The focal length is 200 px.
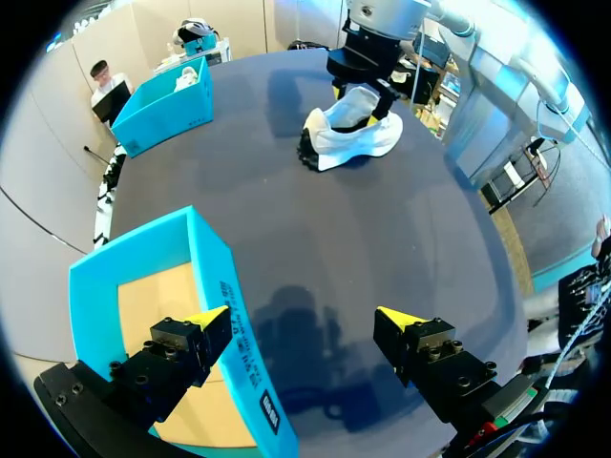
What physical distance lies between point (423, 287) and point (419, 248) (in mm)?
76

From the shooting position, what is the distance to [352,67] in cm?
20.1

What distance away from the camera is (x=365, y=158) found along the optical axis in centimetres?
42.5

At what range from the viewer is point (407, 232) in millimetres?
355

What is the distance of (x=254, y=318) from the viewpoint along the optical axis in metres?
0.289

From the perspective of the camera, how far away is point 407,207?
377 millimetres

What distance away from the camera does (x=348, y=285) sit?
12.37 inches

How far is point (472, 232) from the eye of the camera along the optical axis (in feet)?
1.183

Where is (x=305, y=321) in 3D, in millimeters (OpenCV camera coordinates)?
(3, 134, 290)

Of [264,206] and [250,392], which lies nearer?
[250,392]

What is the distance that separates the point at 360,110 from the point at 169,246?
0.459 m

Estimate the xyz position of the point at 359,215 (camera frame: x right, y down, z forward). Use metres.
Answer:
(0.104, -0.035, 0.366)

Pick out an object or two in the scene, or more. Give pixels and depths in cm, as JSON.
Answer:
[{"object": "shoebox wall", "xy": [215, 277], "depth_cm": 21.2}]

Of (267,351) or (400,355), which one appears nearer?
(400,355)

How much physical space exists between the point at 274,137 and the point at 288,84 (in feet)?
1.071

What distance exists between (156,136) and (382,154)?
0.628 m

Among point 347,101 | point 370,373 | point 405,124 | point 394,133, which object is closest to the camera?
point 370,373

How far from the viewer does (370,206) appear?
14.74 inches
